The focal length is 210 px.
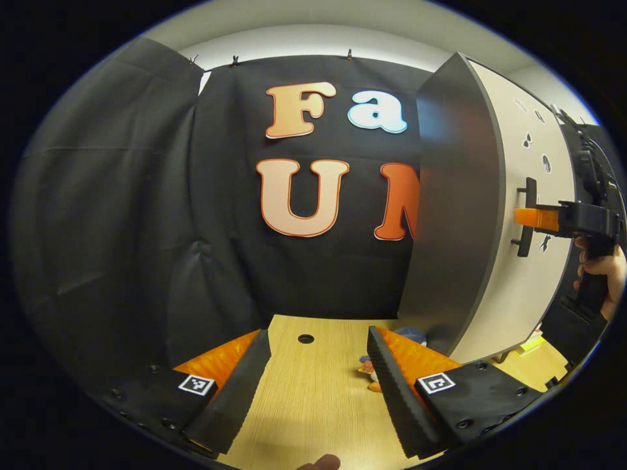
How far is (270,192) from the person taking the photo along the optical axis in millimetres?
733

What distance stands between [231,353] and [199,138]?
847mm

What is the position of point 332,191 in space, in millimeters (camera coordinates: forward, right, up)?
(715, 67, 173)

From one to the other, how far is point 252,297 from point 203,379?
2.746ft

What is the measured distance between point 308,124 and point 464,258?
70.7cm

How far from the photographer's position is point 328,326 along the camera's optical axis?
70.8cm

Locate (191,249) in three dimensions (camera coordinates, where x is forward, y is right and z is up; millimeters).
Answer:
(684, -458, -59)

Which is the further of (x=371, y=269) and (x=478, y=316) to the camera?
(x=371, y=269)

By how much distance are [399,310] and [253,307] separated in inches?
24.04

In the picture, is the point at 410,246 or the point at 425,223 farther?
the point at 410,246

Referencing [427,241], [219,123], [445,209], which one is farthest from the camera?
[219,123]

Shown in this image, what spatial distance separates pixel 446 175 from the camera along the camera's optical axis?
0.394 m

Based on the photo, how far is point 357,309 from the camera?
789 millimetres

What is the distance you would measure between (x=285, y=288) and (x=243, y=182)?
19.72 inches

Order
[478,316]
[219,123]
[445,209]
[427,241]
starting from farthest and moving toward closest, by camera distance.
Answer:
[219,123] > [427,241] > [445,209] > [478,316]

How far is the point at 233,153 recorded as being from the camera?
2.333 feet

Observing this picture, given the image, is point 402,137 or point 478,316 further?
point 402,137

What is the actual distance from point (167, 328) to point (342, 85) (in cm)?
128.8

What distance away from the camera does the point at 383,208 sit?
0.709 meters

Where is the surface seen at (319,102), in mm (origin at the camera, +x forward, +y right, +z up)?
(665, 20, 593)

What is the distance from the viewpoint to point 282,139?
700mm

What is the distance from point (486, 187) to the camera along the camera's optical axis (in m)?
0.255

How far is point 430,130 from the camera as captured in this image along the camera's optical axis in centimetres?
44.1
